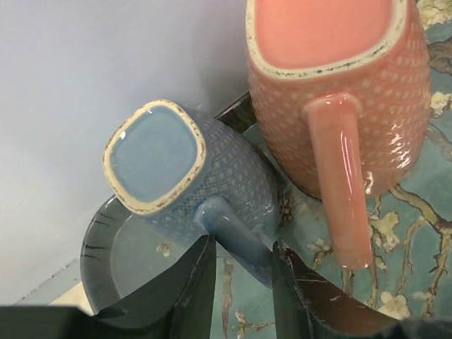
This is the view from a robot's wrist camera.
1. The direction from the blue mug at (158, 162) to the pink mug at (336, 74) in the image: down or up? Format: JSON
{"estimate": "up"}
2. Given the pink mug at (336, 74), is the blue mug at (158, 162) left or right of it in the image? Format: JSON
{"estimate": "left"}
